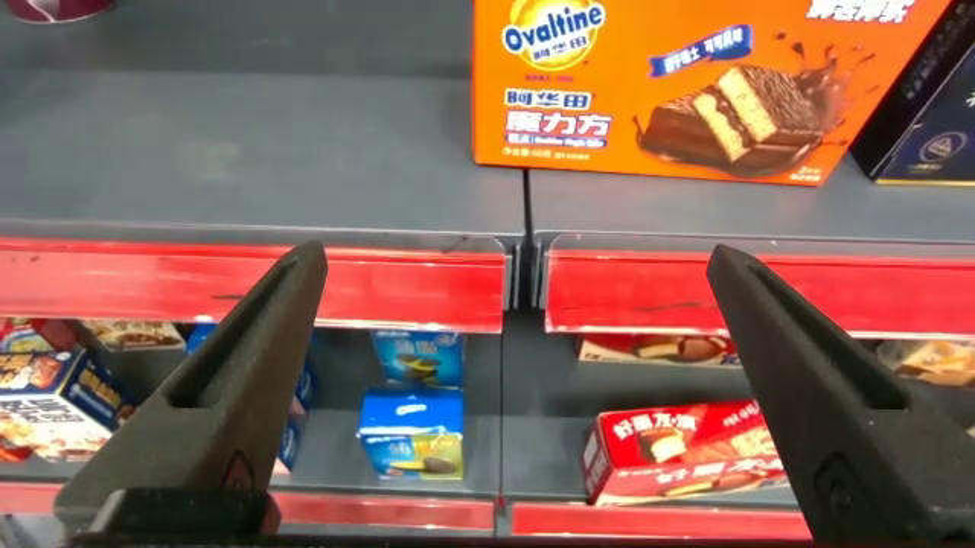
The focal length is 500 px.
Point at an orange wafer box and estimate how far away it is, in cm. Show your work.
Location: (686, 84)
Endpoints: (473, 92), (885, 92)
Apparent size = 885 - 473 = 412 px
True size ≈ 17.5 cm
Depth = focal length × true size / apparent size = 500 × 17.5 / 412 = 21.2 cm
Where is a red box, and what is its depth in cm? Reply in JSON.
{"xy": [686, 449], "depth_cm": 47.6}
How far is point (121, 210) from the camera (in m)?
0.241
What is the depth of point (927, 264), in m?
0.221
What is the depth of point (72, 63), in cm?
33.7
